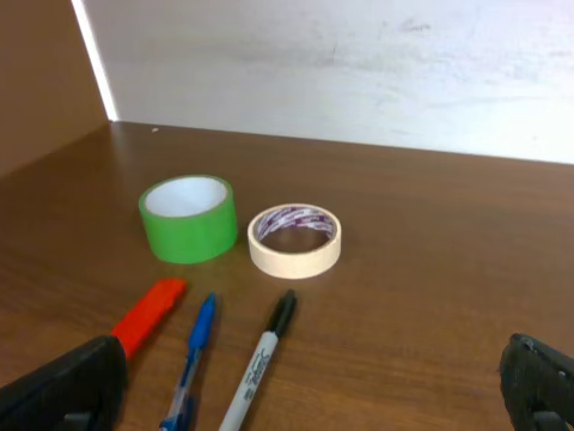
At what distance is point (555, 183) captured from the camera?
474 millimetres

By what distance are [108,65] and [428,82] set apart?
0.532m

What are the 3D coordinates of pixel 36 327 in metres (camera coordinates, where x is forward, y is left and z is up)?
(0.321, 0.197, -0.088)

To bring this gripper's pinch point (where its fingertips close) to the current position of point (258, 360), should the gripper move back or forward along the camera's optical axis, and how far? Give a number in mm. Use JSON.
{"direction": "forward", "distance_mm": 174}

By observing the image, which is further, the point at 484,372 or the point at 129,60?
the point at 129,60

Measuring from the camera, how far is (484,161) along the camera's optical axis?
54.1 cm

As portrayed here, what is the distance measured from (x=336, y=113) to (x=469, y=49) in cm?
20.4

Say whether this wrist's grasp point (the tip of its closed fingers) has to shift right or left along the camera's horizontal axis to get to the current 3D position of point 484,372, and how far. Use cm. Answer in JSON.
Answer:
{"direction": "right", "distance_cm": 13.1}

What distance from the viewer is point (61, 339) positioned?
308 mm

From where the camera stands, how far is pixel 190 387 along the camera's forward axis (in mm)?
265

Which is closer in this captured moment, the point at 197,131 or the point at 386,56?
the point at 386,56

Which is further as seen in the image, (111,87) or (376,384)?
(111,87)

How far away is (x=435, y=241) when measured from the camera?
1.269 feet

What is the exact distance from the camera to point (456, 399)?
24.4cm

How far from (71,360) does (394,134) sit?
1.864 ft

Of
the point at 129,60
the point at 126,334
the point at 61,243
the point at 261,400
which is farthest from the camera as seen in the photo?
the point at 129,60

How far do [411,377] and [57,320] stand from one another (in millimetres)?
279

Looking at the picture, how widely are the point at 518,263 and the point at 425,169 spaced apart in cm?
21.0

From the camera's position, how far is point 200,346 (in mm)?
284

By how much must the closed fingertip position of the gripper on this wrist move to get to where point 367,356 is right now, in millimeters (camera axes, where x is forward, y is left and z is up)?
(182, -52, -68)

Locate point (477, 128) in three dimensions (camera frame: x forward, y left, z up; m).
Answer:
(0.542, -0.277, 0.126)

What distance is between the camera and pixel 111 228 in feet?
1.432

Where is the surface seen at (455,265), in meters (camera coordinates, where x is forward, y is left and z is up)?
(0.353, -0.158, -0.047)

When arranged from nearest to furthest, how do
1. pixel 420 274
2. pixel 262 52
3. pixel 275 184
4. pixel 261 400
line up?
pixel 261 400, pixel 420 274, pixel 275 184, pixel 262 52

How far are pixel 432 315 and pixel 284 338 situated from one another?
120mm

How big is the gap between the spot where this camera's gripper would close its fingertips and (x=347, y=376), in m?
0.189

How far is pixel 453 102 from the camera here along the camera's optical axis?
1.756 ft
